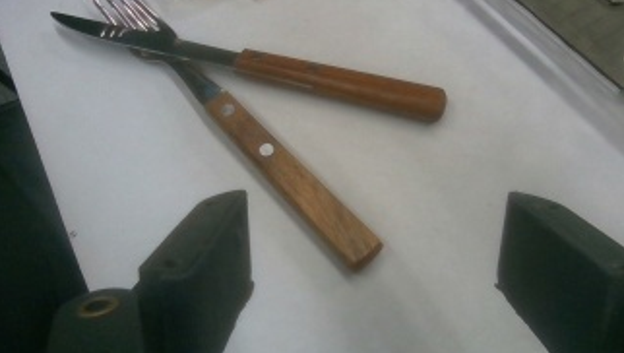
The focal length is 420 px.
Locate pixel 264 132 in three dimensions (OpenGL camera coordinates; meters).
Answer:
(-0.020, 0.018, -0.180)

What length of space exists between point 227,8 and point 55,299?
0.17 meters

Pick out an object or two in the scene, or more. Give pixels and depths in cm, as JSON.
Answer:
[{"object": "wood-handled fork", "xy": [289, 177], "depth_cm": 17.0}, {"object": "knife", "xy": [338, 84], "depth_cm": 18.9}]

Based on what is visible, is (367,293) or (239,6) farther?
(239,6)

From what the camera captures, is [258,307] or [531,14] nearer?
[258,307]

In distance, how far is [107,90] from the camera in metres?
0.21

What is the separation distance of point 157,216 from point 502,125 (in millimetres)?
156

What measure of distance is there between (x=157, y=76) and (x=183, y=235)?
6.06 inches

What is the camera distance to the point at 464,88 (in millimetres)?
197

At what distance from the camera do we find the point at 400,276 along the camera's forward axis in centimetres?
16.0

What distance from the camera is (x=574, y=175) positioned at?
0.17 meters

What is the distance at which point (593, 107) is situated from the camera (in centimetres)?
18.7

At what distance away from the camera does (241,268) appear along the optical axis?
92 millimetres

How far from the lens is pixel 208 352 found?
73 mm

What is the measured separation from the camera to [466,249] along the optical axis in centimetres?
16.2

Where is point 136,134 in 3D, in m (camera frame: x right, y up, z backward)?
(-0.080, 0.019, -0.198)

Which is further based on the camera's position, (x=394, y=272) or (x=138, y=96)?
(x=138, y=96)

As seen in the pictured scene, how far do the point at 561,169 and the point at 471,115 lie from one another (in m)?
0.04
